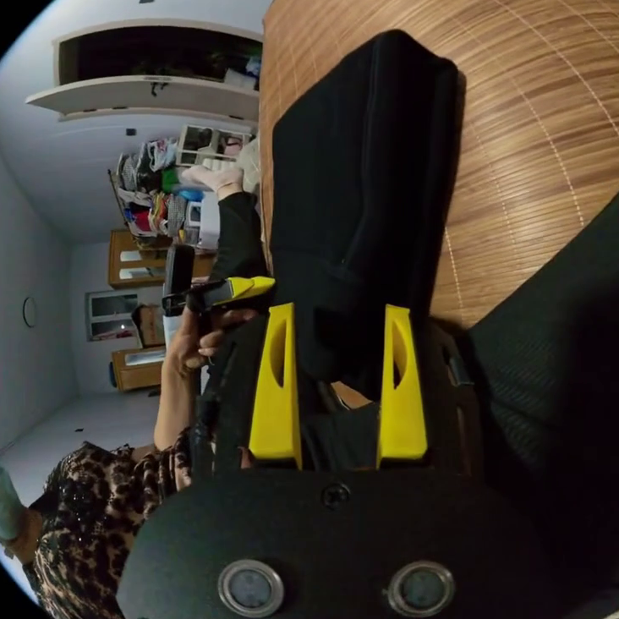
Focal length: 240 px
The depth of the surface at [157, 217] is 2.0 m.
The photo places the surface at [213, 224] at a depth of 2.2 m.
The distance from the camera to the surface at [165, 206] is 2.0 m.
A string stretched from the surface at [157, 217] to the surface at [136, 322] would measure 2.4 m.
The camera sees the surface at [136, 322] at a depth of 3.5 m.
